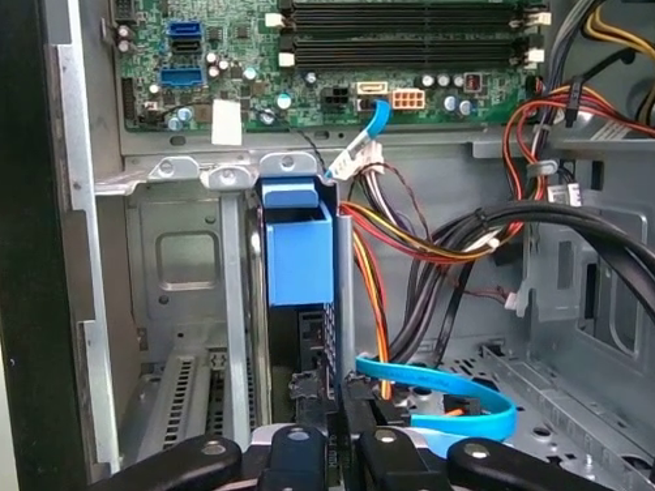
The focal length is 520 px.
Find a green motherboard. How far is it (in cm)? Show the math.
Location: (302, 7)
Opposite edges: (114, 12), (525, 12)
Size in pixels = 525 - 114 = 411 px
True size ≈ 23.1 cm
Depth = focal length * true size / size in pixels = 520 * 23.1 / 411 = 29.2 cm
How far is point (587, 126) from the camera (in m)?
0.286
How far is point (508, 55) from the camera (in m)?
0.301
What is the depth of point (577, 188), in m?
0.279
